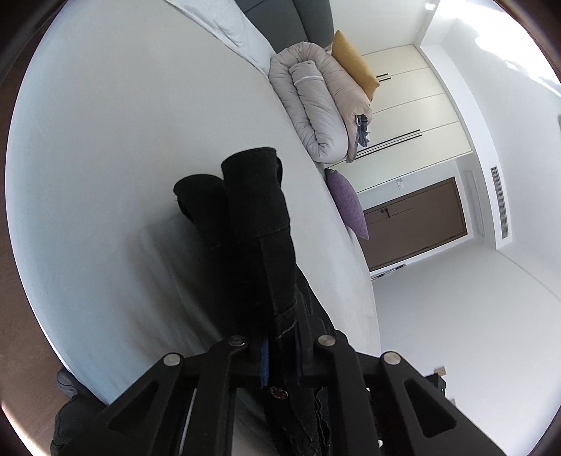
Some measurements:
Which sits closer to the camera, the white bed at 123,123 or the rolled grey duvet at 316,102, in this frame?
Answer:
white bed
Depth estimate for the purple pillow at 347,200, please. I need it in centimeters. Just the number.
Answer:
109.0
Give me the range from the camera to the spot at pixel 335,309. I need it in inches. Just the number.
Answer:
17.2
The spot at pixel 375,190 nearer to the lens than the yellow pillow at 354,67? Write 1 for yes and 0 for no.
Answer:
0
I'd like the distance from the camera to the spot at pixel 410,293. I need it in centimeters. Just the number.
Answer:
230.1
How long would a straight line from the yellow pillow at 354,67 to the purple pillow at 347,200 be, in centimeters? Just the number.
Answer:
72.4
